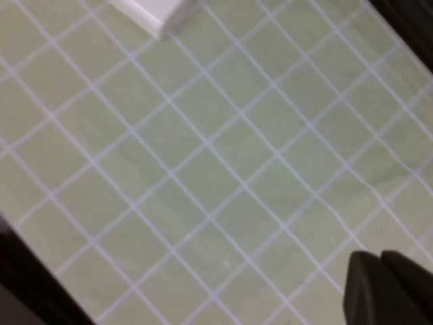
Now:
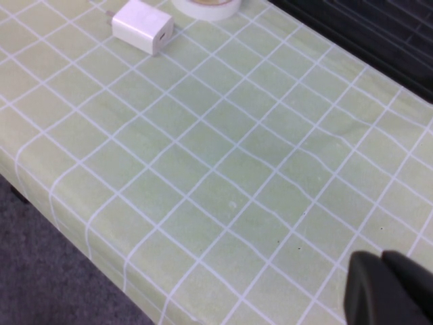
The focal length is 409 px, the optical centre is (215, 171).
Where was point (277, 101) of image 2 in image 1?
[307, 124]
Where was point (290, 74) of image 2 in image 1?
[333, 84]
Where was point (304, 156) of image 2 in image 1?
[322, 208]
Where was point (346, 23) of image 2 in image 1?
[424, 18]
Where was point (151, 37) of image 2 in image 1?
[158, 21]
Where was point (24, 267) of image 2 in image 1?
hidden
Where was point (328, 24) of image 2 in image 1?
[401, 11]
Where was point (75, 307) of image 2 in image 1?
hidden
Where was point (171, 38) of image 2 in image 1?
[186, 10]
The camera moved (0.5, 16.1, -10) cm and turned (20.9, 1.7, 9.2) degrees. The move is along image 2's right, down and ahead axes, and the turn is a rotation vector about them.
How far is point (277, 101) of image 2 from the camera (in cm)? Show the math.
Match in image 1: (307, 124)
Lens distortion: small
Without the rotation = (307, 124) rotated by (-20.9, -1.7, -9.2) degrees = (299, 261)
Shift in y = 261 − 101 = 160 px
Pixels from centre = 261 − 171 = 90 px
Depth = (focal length × move down − pixels from centre × move ahead) / shift = (409 × 16.1 − 90 × (-10)) / 160 = (6584.9 − (-900)) / 160 = 7484.9 / 160 = 46.8 cm
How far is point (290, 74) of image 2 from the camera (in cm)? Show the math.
Match in image 1: (333, 84)
Lens distortion: small
Without the rotation = (333, 84) rotated by (-20.9, -1.7, -9.2) degrees = (315, 218)
Shift in y = 218 − 74 = 144 px
Pixels from centre = 218 − 171 = 47 px
Depth = (focal length × move down − pixels from centre × move ahead) / shift = (409 × 16.1 − 47 × (-10)) / 144 = (6584.9 − (-470)) / 144 = 7054.9 / 144 = 49.0 cm
